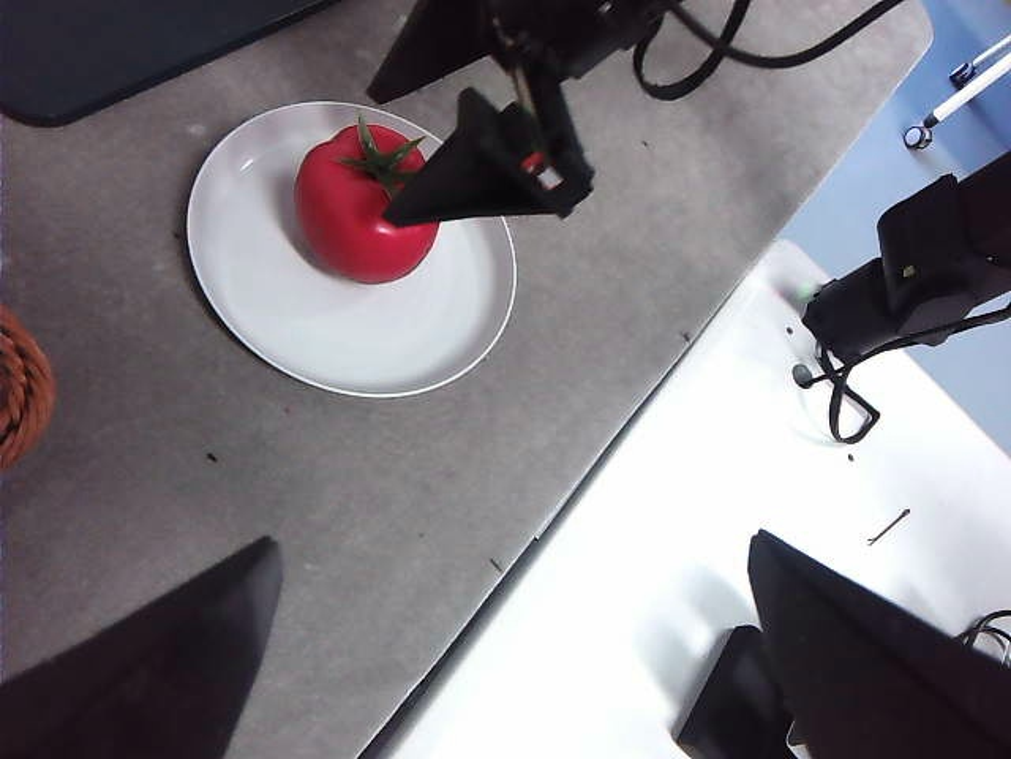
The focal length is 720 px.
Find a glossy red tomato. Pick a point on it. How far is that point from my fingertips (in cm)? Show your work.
Where the fingertips would meet: at (523, 552), depth ≈ 12.3 cm
Glossy red tomato: at (364, 206), depth ≈ 36.7 cm
Forward = object depth - fingertip depth = 36.7 - 12.3 = 24.4 cm
Right of the fingertips ≈ -7.9 cm
Down from the fingertips ≈ -11.9 cm
Straight-line distance = sqrt(forward^2 + right^2 + down^2) = sqrt(24.4^2 + (-7.9)^2 + (-11.9)^2) = 28.3 cm
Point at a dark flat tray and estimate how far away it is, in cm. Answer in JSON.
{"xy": [95, 48], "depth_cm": 39.5}
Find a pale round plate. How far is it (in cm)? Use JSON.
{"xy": [348, 323], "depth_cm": 40.6}
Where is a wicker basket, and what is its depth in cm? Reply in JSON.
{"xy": [15, 388], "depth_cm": 27.6}
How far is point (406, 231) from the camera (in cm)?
38.0
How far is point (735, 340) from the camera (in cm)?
53.3
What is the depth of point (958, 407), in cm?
61.2
